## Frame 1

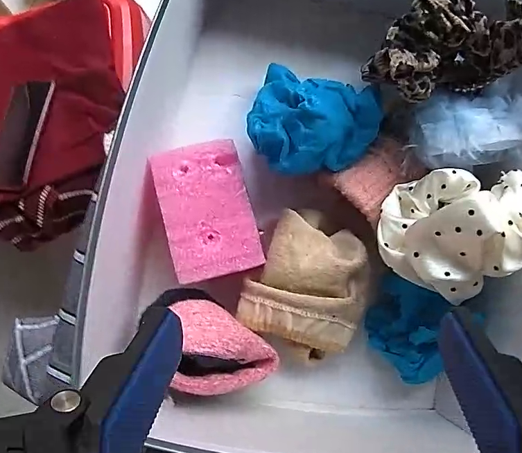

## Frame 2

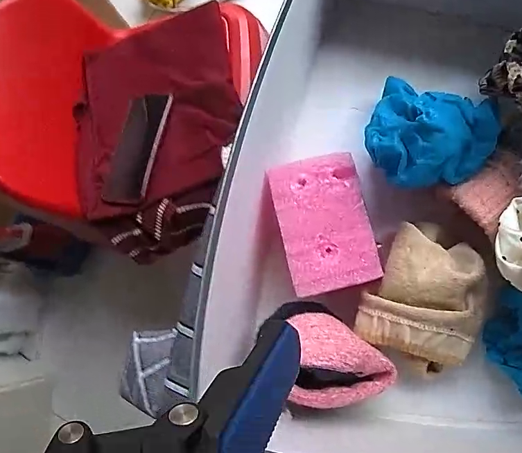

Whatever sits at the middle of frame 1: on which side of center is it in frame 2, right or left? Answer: right
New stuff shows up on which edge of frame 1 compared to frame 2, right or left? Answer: right
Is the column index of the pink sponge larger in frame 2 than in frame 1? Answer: yes
